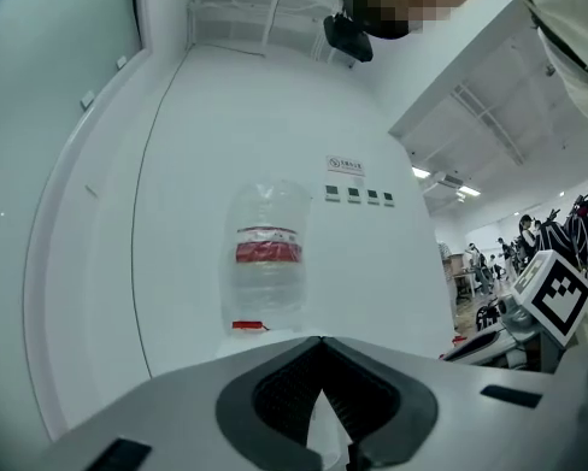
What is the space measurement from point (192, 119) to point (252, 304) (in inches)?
42.08

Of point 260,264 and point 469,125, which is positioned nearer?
point 260,264

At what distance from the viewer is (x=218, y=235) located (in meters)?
0.75

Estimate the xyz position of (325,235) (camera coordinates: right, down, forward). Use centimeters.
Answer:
(15.4, -0.1, 87.2)

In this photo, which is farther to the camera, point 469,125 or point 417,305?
point 469,125

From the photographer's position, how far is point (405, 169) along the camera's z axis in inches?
49.07

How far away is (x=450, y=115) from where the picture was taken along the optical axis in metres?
2.28

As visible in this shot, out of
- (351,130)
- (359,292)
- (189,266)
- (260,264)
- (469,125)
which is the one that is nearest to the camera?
(260,264)

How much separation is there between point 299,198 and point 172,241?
0.54m

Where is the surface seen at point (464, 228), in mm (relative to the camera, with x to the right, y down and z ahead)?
(6456, -381, 5112)

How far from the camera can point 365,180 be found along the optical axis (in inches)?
42.19

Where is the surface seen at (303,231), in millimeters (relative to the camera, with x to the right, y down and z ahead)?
(32, -13, 652)

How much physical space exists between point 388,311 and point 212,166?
3.746 ft

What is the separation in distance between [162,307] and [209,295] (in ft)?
0.63

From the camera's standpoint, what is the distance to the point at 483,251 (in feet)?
14.57

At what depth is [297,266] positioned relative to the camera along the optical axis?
55.4 centimetres

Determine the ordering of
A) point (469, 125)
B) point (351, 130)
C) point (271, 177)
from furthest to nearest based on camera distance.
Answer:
point (469, 125)
point (351, 130)
point (271, 177)

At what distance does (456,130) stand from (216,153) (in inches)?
174.14

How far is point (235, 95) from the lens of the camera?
106.3 centimetres

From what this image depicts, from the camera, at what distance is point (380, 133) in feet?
4.36

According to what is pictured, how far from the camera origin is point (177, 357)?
0.55 m

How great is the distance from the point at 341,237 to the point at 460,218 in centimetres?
745.4

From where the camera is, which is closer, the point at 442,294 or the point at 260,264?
the point at 260,264
